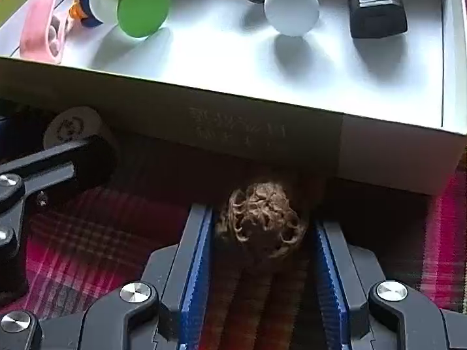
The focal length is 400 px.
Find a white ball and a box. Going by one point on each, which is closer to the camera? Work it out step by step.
White ball: at (291, 2), depth ≈ 17.3 cm
Box: at (280, 105), depth ≈ 11.6 cm
Compare the depths: 11.6 < 17.3
Answer: box
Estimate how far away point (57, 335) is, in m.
0.067
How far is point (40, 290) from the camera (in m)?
0.122
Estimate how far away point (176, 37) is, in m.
0.198
